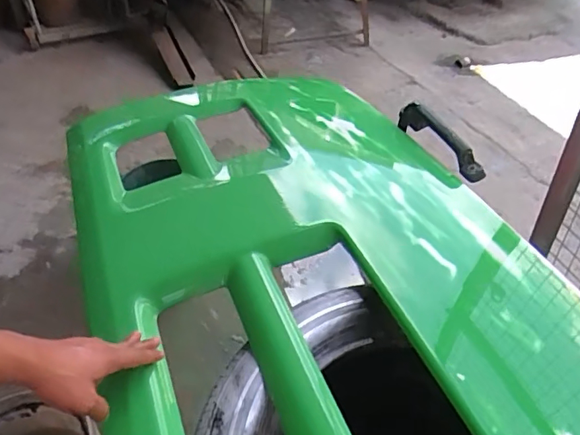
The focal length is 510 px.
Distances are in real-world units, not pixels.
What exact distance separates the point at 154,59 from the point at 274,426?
2452 millimetres

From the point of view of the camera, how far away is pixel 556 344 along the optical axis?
1137 mm

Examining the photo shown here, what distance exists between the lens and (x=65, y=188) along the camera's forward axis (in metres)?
2.033

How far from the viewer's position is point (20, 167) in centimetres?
212.7

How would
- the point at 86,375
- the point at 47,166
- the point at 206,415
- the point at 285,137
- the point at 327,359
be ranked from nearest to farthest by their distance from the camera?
the point at 86,375 → the point at 206,415 → the point at 327,359 → the point at 285,137 → the point at 47,166

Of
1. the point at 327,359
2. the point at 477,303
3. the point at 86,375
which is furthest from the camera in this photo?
the point at 477,303

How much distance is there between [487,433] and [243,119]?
187.4 centimetres

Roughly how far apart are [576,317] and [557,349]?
0.083m

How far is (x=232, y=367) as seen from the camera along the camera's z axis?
0.667 m

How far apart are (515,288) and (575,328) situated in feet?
0.484

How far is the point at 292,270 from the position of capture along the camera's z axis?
1.776 meters

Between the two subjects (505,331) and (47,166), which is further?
(47,166)

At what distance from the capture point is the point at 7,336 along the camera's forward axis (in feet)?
1.629

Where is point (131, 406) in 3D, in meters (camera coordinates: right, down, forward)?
(-0.180, 0.214, 0.582)

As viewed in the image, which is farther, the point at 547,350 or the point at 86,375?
the point at 547,350

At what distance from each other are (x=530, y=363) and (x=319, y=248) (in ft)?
2.260

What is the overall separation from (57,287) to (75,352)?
128.9 cm

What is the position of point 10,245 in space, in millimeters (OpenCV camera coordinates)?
(-1003, 101, 1840)

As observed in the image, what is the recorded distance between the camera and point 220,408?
2.029 feet

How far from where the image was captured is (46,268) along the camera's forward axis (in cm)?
173.9

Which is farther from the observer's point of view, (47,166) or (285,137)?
(47,166)

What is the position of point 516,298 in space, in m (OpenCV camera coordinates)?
(0.529, 0.189, 1.198)

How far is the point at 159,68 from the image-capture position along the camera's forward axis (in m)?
2.702
